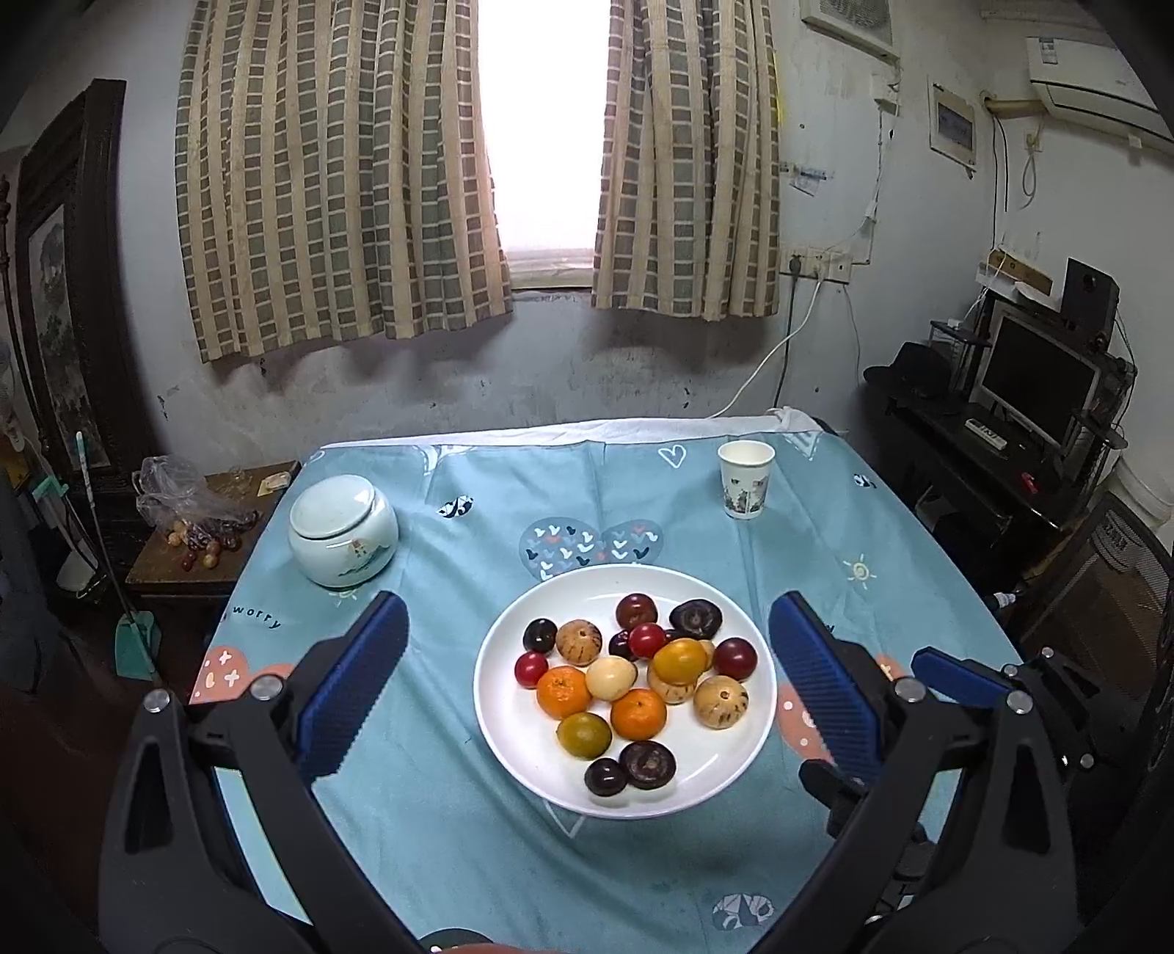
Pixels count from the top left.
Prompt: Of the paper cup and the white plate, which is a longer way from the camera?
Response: The paper cup

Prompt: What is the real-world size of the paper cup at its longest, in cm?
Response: About 10.0 centimeters

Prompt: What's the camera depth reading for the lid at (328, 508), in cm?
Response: About 43.7 centimeters

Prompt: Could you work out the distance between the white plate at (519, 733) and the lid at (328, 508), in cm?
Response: About 31.0 centimeters

